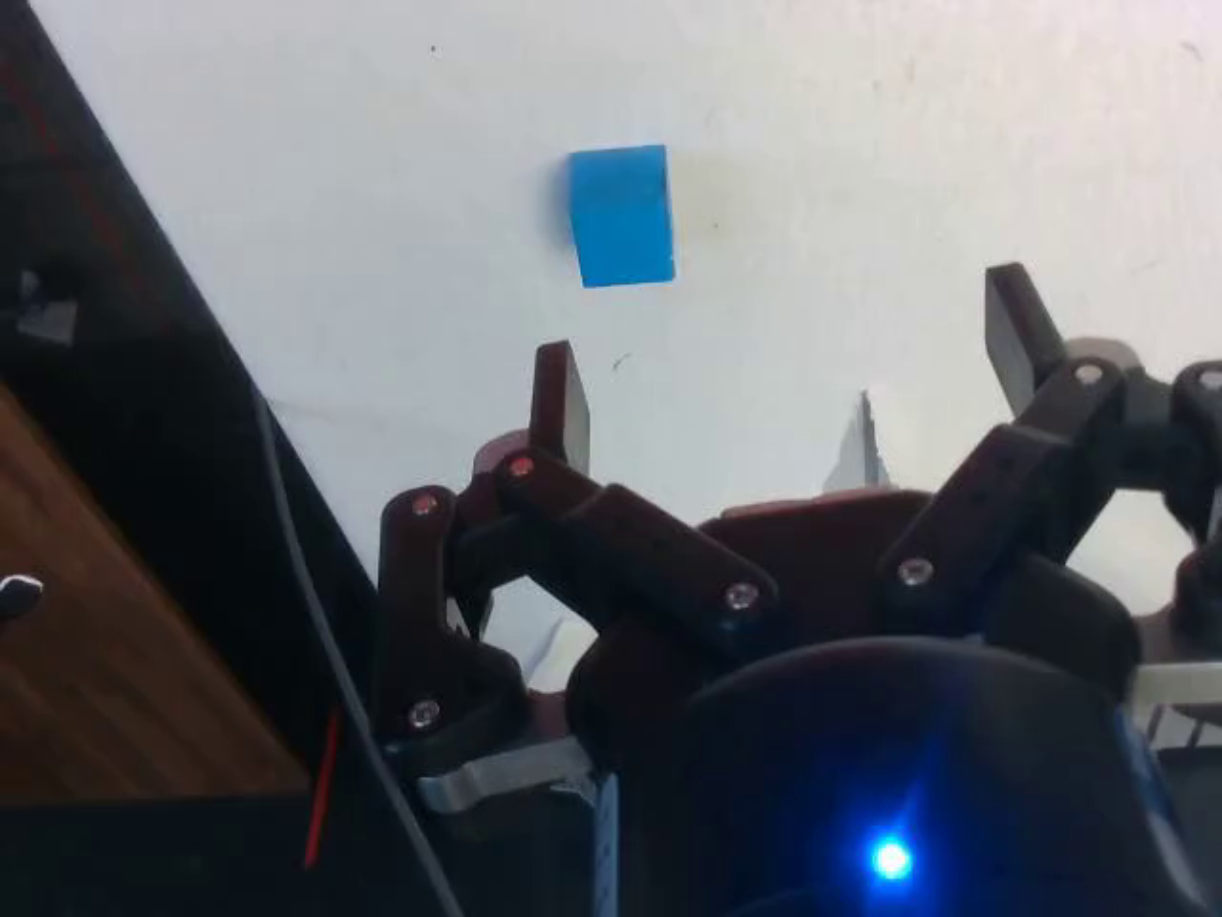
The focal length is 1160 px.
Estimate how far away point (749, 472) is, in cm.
78.9
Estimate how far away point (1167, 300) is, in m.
0.670
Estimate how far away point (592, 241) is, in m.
0.584
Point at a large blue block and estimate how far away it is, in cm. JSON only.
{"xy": [621, 214], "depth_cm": 57.1}
